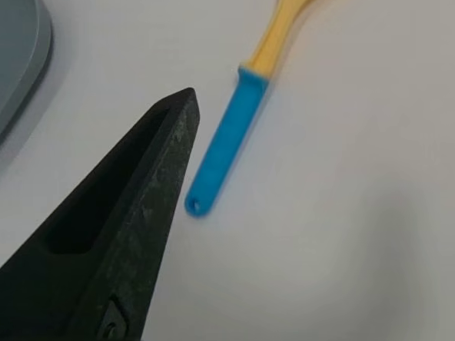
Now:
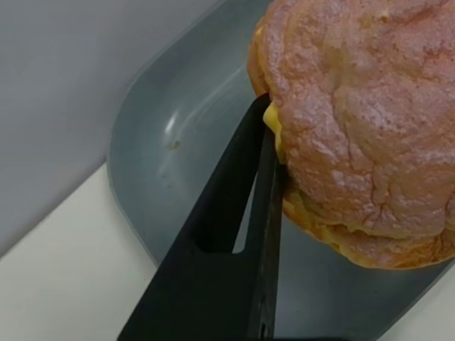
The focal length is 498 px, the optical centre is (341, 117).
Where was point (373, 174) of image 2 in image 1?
out of view
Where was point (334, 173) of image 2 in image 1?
out of view
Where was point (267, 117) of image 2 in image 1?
out of view
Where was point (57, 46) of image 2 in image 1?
out of view
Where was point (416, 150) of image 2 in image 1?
out of view
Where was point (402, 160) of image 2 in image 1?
out of view
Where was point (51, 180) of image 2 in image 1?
out of view
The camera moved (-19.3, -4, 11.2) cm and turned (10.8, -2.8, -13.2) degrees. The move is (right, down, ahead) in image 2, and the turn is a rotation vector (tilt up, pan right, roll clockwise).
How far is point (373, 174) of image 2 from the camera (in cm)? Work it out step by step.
Match in image 1: out of view, so can't triangulate
Estimated depth ≈ 10.1 cm
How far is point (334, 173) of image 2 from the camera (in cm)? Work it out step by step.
Match in image 1: out of view, so can't triangulate
Estimated depth ≈ 10.3 cm
